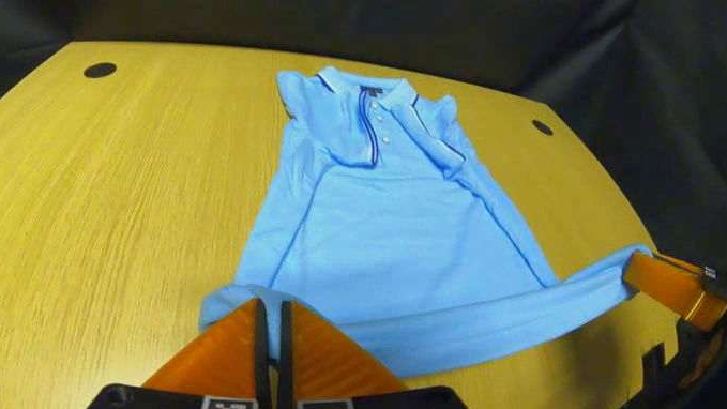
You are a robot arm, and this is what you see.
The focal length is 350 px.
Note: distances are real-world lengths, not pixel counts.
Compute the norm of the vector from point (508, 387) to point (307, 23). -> About 62.5 cm, straight-line.
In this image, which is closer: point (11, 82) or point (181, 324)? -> That would be point (181, 324).
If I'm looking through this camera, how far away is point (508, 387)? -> Looks like 23.5 cm.
